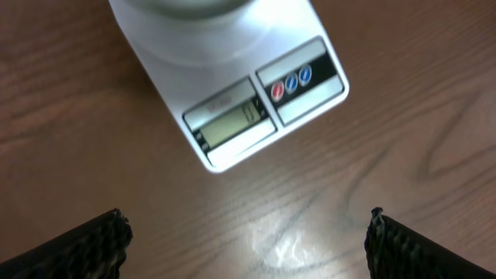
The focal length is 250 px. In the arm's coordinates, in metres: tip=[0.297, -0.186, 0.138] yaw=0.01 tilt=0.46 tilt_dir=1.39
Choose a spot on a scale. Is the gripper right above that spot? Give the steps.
Scale: pixel (242, 64)
Going straight down, the gripper lands at: (234, 173)
Offset right in the picture ≈ 0.004 m
Offset up in the picture ≈ 0.097 m
Picture right, in the arm's axes = (cos(yaw), sin(yaw)) = (cos(0.01), sin(0.01)) = (1.000, 0.010)
Picture up, in the arm's axes = (-sin(yaw), cos(yaw)) = (-0.010, 1.000)
Move = offset right × picture right + offset up × picture up = 0.004 × (1.000, 0.010) + 0.097 × (-0.010, 1.000) = (0.003, 0.097) m
Goal = tip + move = (0.297, -0.186) + (0.003, 0.097) = (0.300, -0.089) m
Distance to move = √(0.003² + 0.097²) = 0.097 m
Lined up (within 0.02 m)? 0.097 ≥ 0.02, so no
